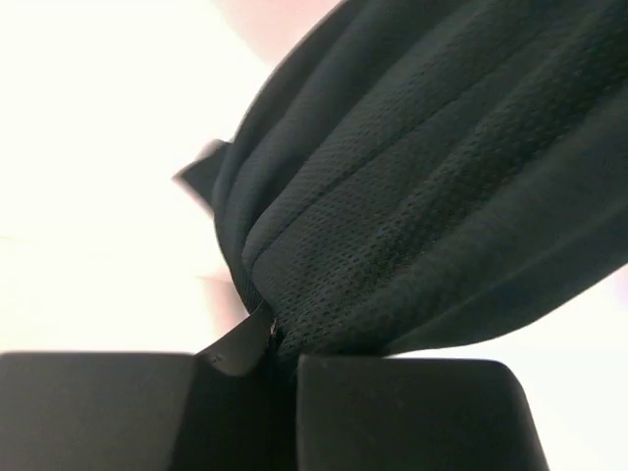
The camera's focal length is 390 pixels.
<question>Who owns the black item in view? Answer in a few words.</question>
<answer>Can't tell from the photo</answer>
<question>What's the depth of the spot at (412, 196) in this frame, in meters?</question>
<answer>The depth is 0.088 m.</answer>
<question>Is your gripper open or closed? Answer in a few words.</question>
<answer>Closed, pinching the black material</answer>
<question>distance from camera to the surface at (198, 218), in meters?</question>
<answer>Looks like 0.573 m.</answer>
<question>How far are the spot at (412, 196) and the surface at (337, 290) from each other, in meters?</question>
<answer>Close to 0.028 m.</answer>
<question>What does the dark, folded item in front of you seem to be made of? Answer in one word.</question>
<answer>Fabric</answer>
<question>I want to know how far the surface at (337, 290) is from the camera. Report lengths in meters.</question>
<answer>Looks like 0.091 m.</answer>
